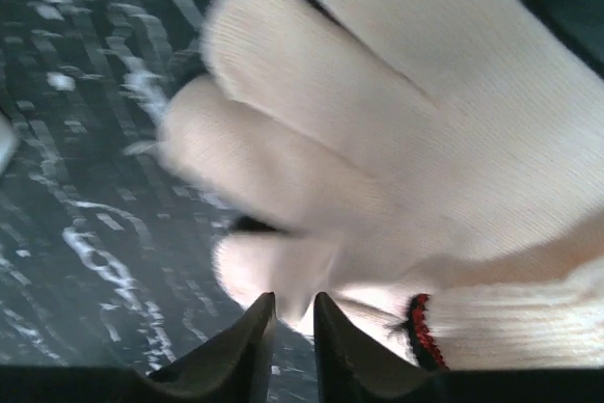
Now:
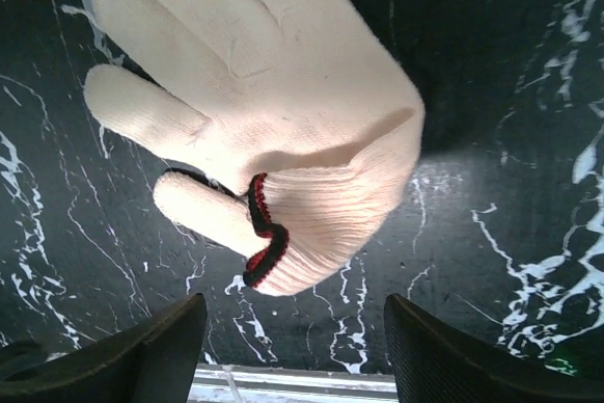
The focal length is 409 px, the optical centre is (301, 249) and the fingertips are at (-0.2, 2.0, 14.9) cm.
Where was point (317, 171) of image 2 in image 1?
[509, 292]
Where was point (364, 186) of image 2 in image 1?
[598, 313]
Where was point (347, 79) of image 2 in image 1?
[545, 155]
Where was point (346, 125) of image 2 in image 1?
[546, 215]
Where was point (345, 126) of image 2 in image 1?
[545, 216]
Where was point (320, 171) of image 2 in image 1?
[514, 292]
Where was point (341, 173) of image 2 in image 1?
[553, 295]
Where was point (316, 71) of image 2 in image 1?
[490, 152]
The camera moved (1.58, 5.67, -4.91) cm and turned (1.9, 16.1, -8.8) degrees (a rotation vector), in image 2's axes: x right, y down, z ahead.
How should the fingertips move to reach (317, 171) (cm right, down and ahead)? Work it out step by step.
Match in image 1: (509, 292)
Lens distortion: small
With the camera's turn undone = (509, 292) rotated by (-1.9, -16.1, 8.8) degrees = (372, 322)
Disparity in y = 322 − 171 = 151 px
Pixels from centre = 322 − 249 = 73 px
Depth = (focal length × move down − pixels from centre × move ahead) ÷ disparity = (409 × 5.67 − 73 × (-4.91)) ÷ 151 = (2319.03 − (-358.43)) ÷ 151 = 2677.46 ÷ 151 = 17.7 cm
Right of the camera = (x − centre x) × depth ÷ focal length = (317 − 301) × 17.7 ÷ 409 = 0.7 cm
Down from the camera = (y − centre y) × depth ÷ focal length = (171 − 249) × 17.7 ÷ 409 = -3.4 cm
Offset = (right, down, depth) − fingertips = (0.7, -3.4, 17.7) − (-0.2, 2.0, 14.9) = (0.9, -5.4, 2.8) cm
If I closed now, would that point be between the fingertips? no
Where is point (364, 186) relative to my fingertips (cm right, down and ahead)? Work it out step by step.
Match in image 1: (598, 313)
Lens distortion: small
With the camera's turn undone = (598, 313) rotated by (-1.9, -16.1, 8.8) degrees = (439, 348)
Disparity in y = 348 − 186 = 162 px
Pixels from centre = 348 − 249 = 99 px
Depth = (focal length × move down − pixels from centre × move ahead) ÷ disparity = (409 × 5.67 − 99 × (-4.91)) ÷ 162 = (2319.03 − (-486.09)) ÷ 162 = 2805.12 ÷ 162 = 17.3 cm
Right of the camera = (x − centre x) × depth ÷ focal length = (364 − 301) × 17.3 ÷ 409 = 2.7 cm
Down from the camera = (y − centre y) × depth ÷ focal length = (186 − 249) × 17.3 ÷ 409 = -2.7 cm
Offset = (right, down, depth) − fingertips = (2.7, -2.7, 17.3) − (-0.2, 2.0, 14.9) = (2.9, -4.7, 2.4) cm
If I closed now, would that point be between the fingertips? no
